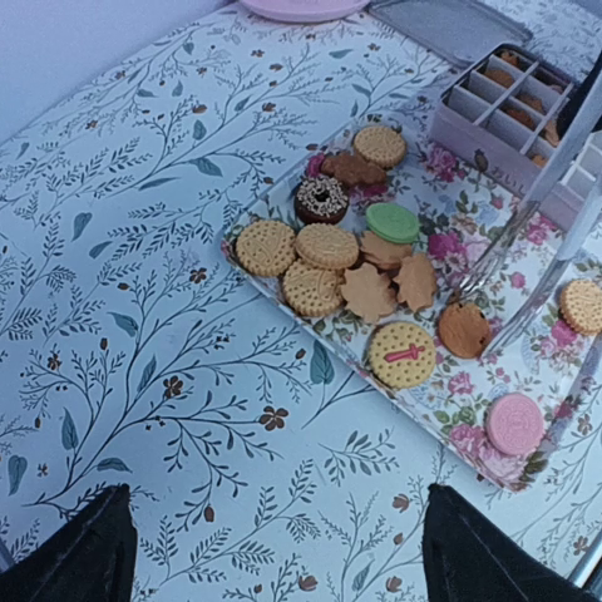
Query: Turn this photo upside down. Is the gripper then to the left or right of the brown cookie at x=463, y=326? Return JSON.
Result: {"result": "right"}
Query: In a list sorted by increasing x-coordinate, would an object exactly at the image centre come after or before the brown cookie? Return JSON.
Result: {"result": "before"}
